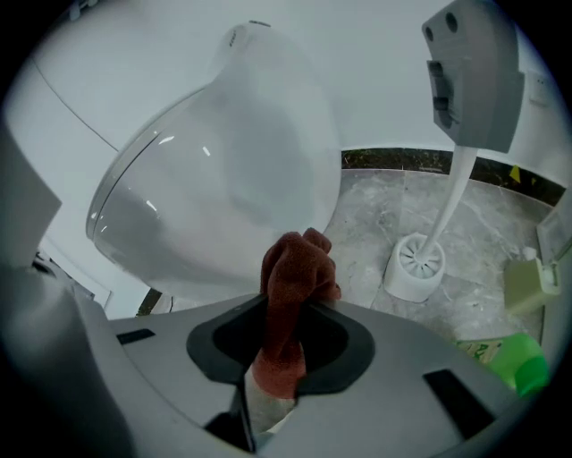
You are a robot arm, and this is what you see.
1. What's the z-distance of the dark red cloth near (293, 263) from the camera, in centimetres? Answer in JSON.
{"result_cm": 9.4}
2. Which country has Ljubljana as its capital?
Slovenia
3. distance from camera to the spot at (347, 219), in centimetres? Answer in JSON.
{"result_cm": 41.3}
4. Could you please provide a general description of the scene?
The image shows a bathroom with pale walls and a grey marbled floor, viewed through a wide-angle lens. A glossy white toilet stands near a white brush in its holder, while a gripper in the foreground holds a piece of fabric. Part of a brightly coloured container is visible at the lower right.
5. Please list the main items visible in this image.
Toilet, cloth, gripper, toilet brush, green container
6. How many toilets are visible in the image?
There is one toilet visible in the image.
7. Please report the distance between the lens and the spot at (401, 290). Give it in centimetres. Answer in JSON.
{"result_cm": 20.2}
